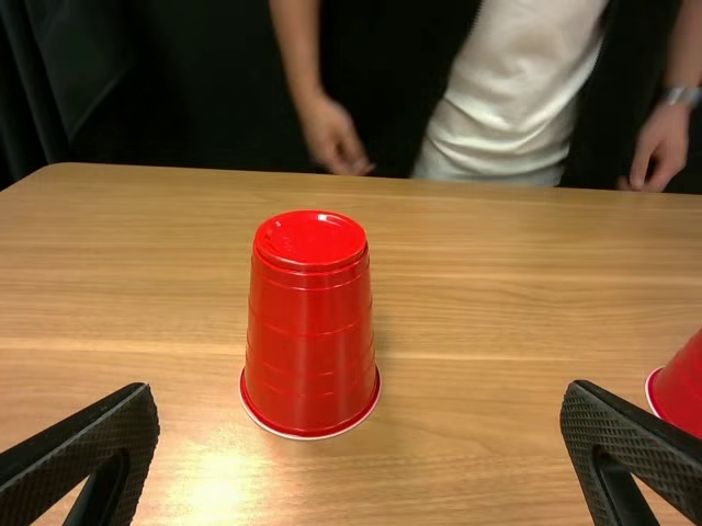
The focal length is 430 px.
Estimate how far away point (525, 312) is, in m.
0.375
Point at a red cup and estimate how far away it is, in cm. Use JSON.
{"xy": [310, 378], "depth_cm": 24.0}
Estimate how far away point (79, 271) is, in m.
0.385
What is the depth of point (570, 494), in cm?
23.7
